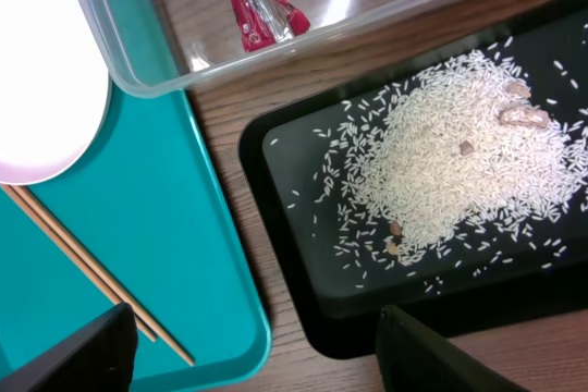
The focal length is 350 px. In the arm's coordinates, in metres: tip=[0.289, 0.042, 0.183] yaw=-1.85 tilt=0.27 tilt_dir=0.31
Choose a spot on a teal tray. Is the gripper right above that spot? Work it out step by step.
Teal tray: pixel (138, 201)
Where the gripper would land: (293, 189)
Gap right in the image ≈ -0.131 m
Gap up in the image ≈ -0.015 m
Image right, in the arm's axes = (cos(yaw), sin(yaw)) = (cos(-1.85), sin(-1.85)) = (-0.276, -0.961)
Image up, in the arm's axes = (-sin(yaw), cos(yaw)) = (0.961, -0.276)
Move = gap right × image right + gap up × image up = -0.131 × (-0.276, -0.961) + (-0.015) × (0.961, -0.276) = (0.022, 0.130) m
New position = tip + move = (0.289, 0.042) + (0.022, 0.130) = (0.311, 0.172) m
Length of the move = √(0.022² + 0.130²) = 0.132 m
Lined up (within 0.02 m)? 0.132 ≥ 0.02, so no
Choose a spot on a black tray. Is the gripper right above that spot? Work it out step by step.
Black tray: pixel (517, 293)
Where the gripper would land: (293, 189)
Gap right in the image ≈ 0.169 m
Gap up in the image ≈ -0.070 m
Image right, in the arm's axes = (cos(yaw), sin(yaw)) = (cos(-1.85), sin(-1.85)) = (-0.276, -0.961)
Image up, in the arm's axes = (-sin(yaw), cos(yaw)) = (0.961, -0.276)
Move = gap right × image right + gap up × image up = 0.169 × (-0.276, -0.961) + (-0.070) × (0.961, -0.276) = (-0.114, -0.143) m
New position = tip + move = (0.289, 0.042) + (-0.114, -0.143) = (0.175, -0.101) m
Length of the move = √((-0.114)² + (-0.143)²) = 0.183 m
Lined up (within 0.02 m)? 0.183 ≥ 0.02, so no
